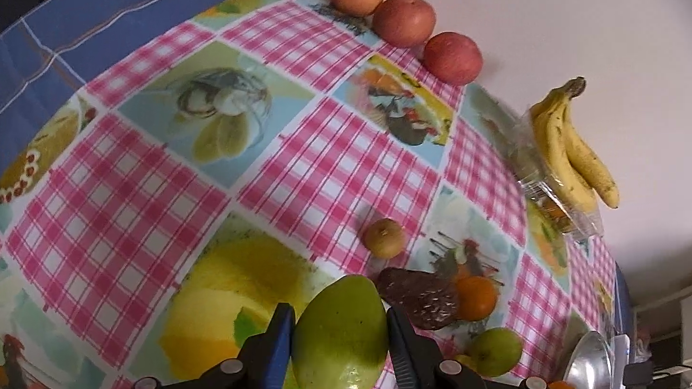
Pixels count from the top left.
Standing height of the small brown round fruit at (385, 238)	20 mm
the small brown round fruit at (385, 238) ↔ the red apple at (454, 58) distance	261 mm
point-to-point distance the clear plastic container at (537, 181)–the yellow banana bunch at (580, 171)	92 mm
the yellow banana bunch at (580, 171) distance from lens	290 mm
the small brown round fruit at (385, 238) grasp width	25 mm
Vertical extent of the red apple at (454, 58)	56 mm
